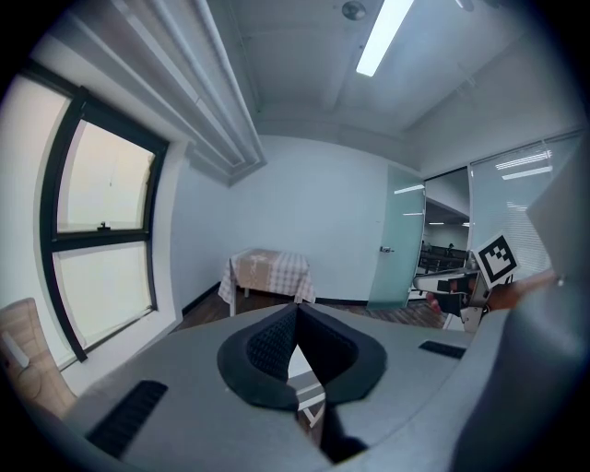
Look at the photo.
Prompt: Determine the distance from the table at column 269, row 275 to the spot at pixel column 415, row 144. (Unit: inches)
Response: 138.9 in.

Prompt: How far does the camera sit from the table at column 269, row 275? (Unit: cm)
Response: 131.1 cm.

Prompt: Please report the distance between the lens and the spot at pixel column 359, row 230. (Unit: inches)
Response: 78.9 in.

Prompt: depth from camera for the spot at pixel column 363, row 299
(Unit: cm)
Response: 205.8 cm.

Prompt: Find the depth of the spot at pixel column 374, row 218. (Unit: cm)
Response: 200.2 cm.

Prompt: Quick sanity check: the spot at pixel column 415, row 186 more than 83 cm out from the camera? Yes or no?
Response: Yes.

